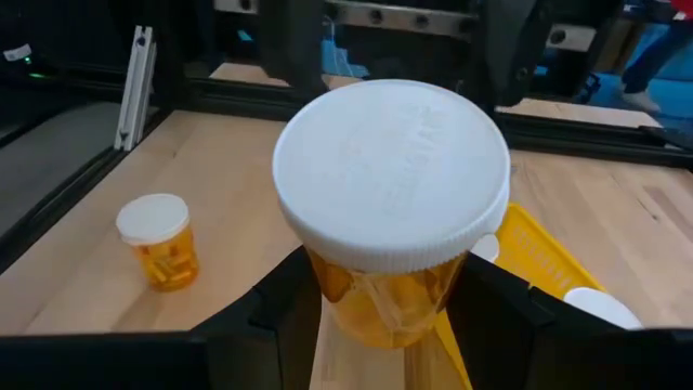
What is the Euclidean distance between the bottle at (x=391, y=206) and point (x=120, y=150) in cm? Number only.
44.6
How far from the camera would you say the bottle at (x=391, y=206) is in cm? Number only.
6.1
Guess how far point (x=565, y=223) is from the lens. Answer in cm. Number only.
37.3
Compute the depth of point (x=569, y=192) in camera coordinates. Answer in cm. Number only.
41.6
